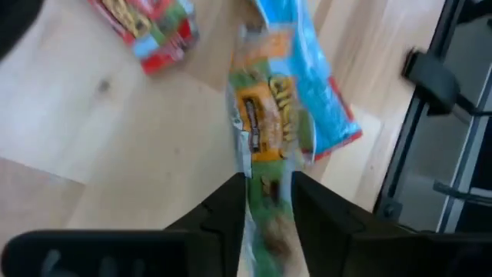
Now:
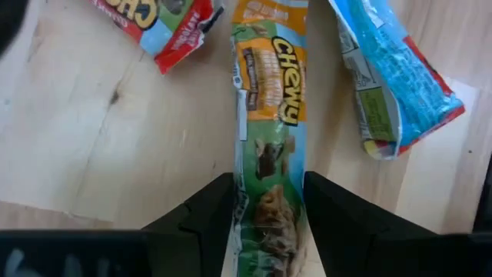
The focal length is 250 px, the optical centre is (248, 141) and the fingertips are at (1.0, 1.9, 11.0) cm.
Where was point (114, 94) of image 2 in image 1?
[102, 83]
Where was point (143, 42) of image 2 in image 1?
[135, 49]
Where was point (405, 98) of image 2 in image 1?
[321, 119]
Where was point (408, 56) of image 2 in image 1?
[328, 90]
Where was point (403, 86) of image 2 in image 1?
[321, 111]
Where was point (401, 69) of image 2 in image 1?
[321, 99]
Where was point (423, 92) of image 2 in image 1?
[334, 117]
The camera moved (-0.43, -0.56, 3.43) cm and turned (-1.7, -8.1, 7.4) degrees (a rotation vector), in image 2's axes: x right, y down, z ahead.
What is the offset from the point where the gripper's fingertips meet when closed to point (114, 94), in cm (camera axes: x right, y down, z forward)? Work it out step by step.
Same point in image 1: (102, 83)
Lens distortion: small
Without the rotation = (102, 83) rotated by (1.7, 8.1, -7.4) degrees = (139, 95)
Shift in x = 139 - 114 = 25 px
Pixels from centre = 139 - 248 = -109 px
Depth = (focal length * move right - pixels from centre * move ahead) / shift = (250 * (-0.43) - (-109) * 3.43) / 25 = (-107.5 - (-373.87)) / 25 = 266.37 / 25 = 10.7 cm
Right of the camera = (x - centre x) * depth / focal length = (114 - 248) * 10.7 / 250 = -5.7 cm
Down from the camera = (y - centre y) * depth / focal length = (94 - 141) * 10.7 / 250 = -2.0 cm
From the fingertips = (right, down, depth) - fingertips = (-5.7, -2.0, 10.7) - (1.0, 1.9, 11.0) = (-6.7, -3.9, -0.3) cm
Would closing now pinch that exact spot? no
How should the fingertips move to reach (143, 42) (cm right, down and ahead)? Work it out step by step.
Same point in image 1: (135, 49)
Lens distortion: small
Without the rotation = (135, 49) rotated by (1.7, 8.1, -7.4) degrees = (164, 58)
Shift in x = 164 - 143 = 21 px
Pixels from centre = 164 - 248 = -84 px
Depth = (focal length * move right - pixels from centre * move ahead) / shift = (250 * (-0.43) - (-84) * 3.43) / 21 = (-107.5 - (-288.12)) / 21 = 180.62 / 21 = 8.6 cm
Right of the camera = (x - centre x) * depth / focal length = (143 - 248) * 8.6 / 250 = -3.6 cm
Down from the camera = (y - centre y) * depth / focal length = (42 - 141) * 8.6 / 250 = -3.4 cm
From the fingertips = (right, down, depth) - fingertips = (-3.6, -3.4, 8.6) - (1.0, 1.9, 11.0) = (-4.6, -5.3, -2.4) cm
Would closing now pinch that exact spot? no
